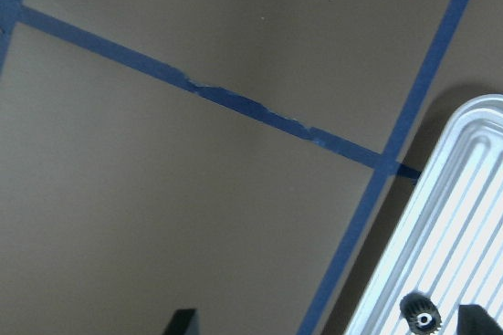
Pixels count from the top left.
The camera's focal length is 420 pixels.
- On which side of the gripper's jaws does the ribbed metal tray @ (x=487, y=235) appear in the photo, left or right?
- Right.
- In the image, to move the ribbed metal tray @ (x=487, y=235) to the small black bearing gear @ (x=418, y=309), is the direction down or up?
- Down.
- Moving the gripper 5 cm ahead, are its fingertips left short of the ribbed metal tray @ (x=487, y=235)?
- Yes.
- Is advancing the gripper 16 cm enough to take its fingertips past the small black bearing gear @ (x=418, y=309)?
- Yes.
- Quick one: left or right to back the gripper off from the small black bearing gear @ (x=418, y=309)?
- Left.
